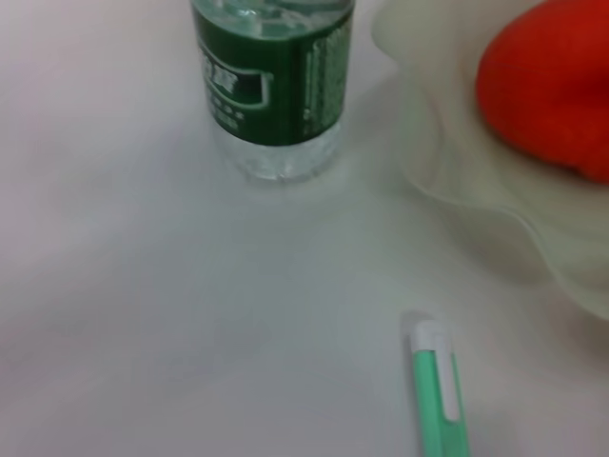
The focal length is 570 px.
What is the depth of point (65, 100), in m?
0.280
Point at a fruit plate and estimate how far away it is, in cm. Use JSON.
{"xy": [448, 172], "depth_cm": 26.3}
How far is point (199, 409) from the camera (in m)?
0.205
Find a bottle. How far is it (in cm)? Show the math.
Location: (276, 87)
Opposite edges: (206, 90), (344, 90)
Apparent size = 344 - 206 = 138 px
Real size ≈ 5.5 cm
Distance from the camera = focal length × real size / apparent size = 570 × 5.5 / 138 = 22.7 cm
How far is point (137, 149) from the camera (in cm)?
26.6
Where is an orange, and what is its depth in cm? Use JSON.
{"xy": [552, 87], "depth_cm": 23.4}
